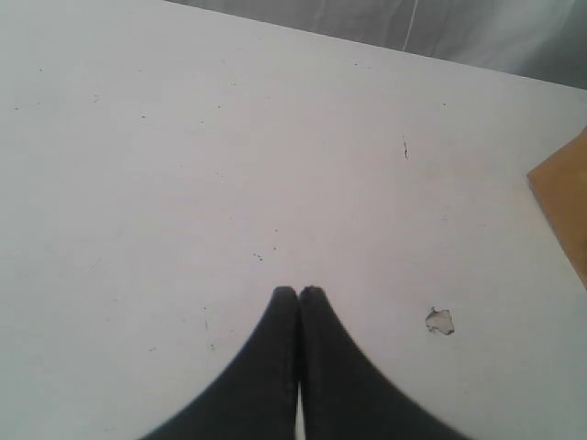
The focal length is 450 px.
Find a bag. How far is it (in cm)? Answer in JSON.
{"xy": [565, 197], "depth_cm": 40.0}
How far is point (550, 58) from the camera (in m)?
0.710
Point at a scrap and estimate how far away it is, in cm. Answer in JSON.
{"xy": [439, 322], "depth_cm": 32.7}
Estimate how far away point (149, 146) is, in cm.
43.0
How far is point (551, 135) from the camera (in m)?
0.555
